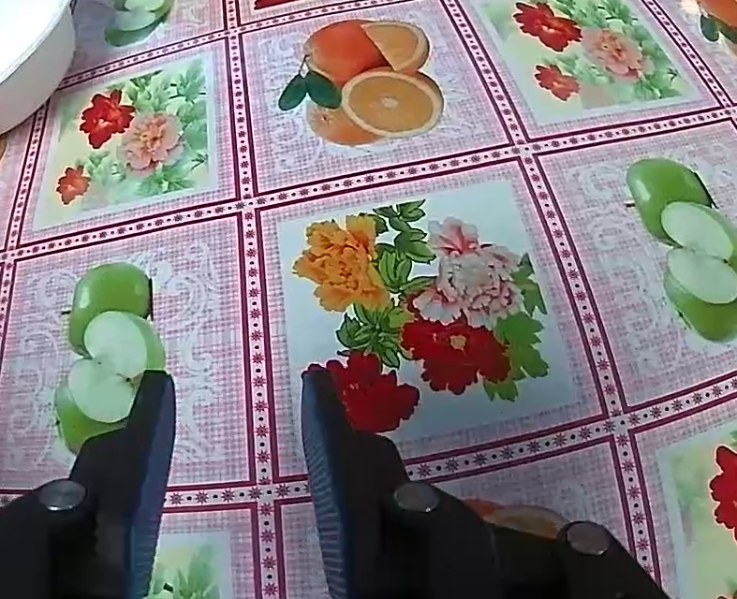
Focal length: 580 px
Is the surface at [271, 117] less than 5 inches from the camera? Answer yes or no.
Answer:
no
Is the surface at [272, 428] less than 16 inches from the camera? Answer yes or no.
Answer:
yes
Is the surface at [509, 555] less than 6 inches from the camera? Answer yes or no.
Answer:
yes
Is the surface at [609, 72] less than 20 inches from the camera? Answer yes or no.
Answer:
yes
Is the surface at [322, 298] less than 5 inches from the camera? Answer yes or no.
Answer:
no
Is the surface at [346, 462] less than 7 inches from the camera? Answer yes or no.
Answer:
yes
